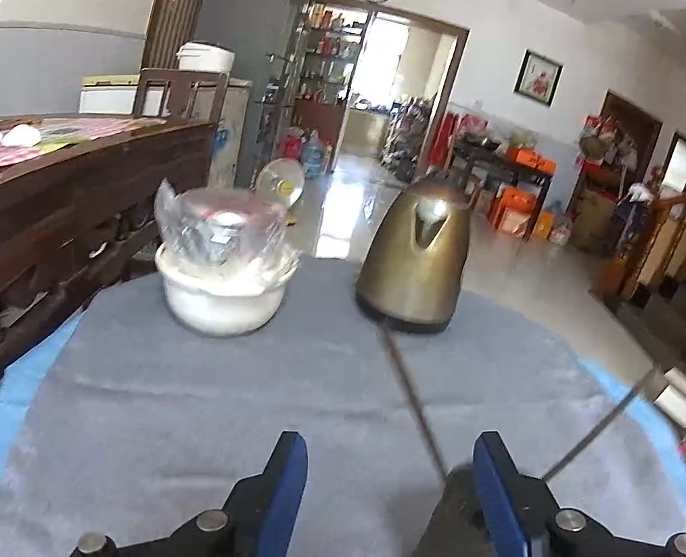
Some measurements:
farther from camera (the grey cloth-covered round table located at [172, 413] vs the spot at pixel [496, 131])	spot at pixel [496, 131]
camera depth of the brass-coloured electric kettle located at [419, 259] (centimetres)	55.3
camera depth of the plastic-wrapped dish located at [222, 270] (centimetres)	44.8
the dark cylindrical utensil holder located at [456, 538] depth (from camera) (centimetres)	20.7
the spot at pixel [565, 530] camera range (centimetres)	6.0
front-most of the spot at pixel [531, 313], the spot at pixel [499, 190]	spot at pixel [531, 313]
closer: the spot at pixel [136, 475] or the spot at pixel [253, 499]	spot at pixel [253, 499]
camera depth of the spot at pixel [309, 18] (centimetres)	385.8
